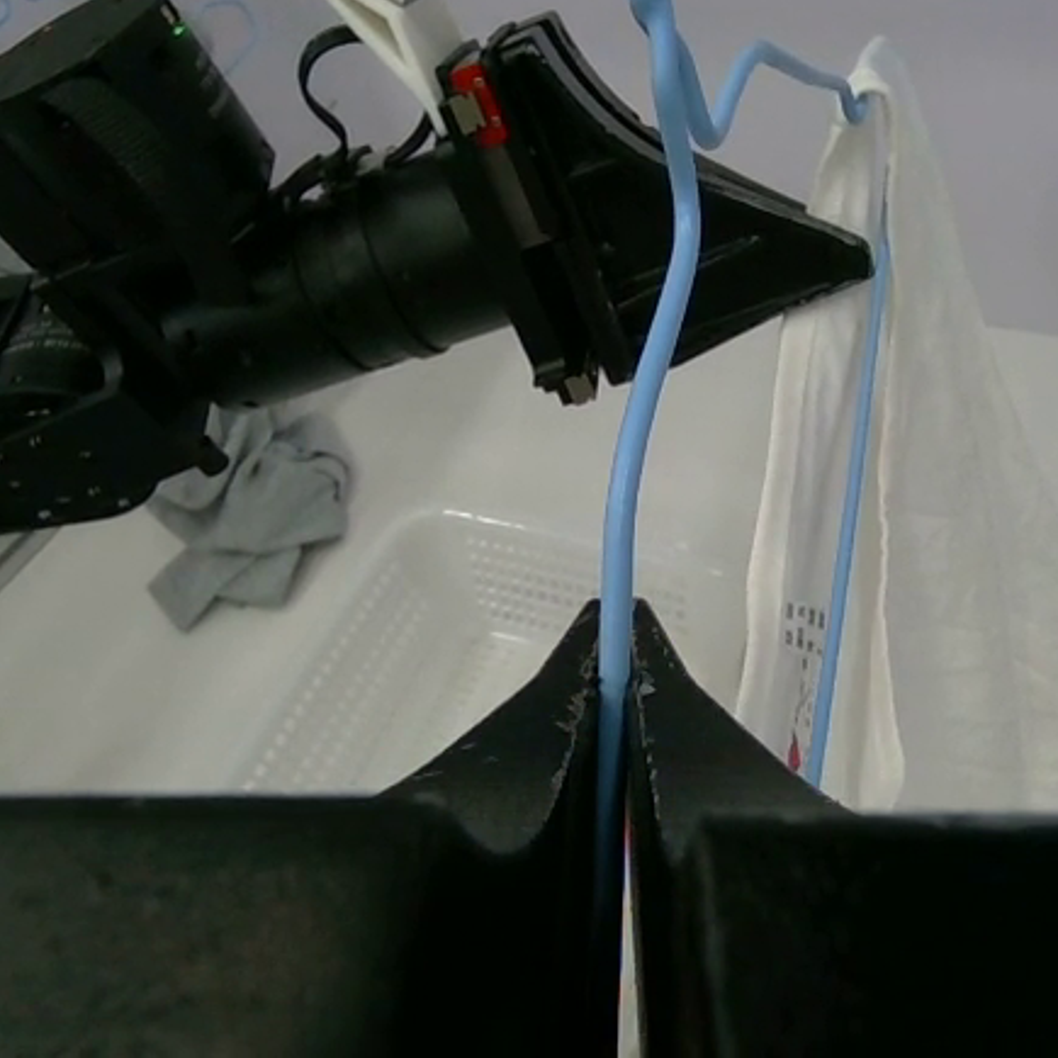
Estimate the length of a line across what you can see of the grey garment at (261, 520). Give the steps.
Real size: about 14.1 cm
Edge pixels: (161, 518), (345, 523)
Size in the image = sqrt((345 - 161)^2 + (523 - 518)^2) = 184 px
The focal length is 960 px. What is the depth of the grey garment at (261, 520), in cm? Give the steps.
Distance = focal length * real size / size in the image = 960 * 14.1 / 184 = 73.6 cm
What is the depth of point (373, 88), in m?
0.93
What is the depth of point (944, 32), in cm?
70.2
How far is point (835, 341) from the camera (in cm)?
28.5
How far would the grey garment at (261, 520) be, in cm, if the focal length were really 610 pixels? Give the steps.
Distance = focal length * real size / size in the image = 610 * 14.1 / 184 = 46.7 cm
